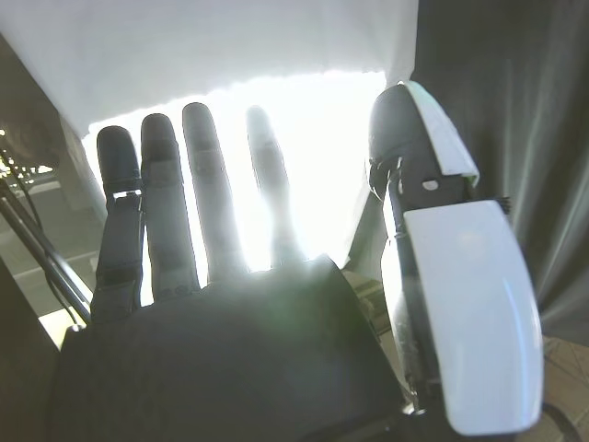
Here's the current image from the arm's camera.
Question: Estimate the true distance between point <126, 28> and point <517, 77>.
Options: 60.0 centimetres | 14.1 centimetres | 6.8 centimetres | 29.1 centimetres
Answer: 60.0 centimetres

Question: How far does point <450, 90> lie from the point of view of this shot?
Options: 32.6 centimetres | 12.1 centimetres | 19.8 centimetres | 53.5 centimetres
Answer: 53.5 centimetres

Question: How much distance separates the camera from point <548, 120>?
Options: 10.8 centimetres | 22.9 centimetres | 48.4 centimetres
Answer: 48.4 centimetres

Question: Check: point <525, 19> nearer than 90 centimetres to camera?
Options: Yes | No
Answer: Yes

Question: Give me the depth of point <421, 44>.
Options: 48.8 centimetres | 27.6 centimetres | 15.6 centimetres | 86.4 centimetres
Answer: 48.8 centimetres

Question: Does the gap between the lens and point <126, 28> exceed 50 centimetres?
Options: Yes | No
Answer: No

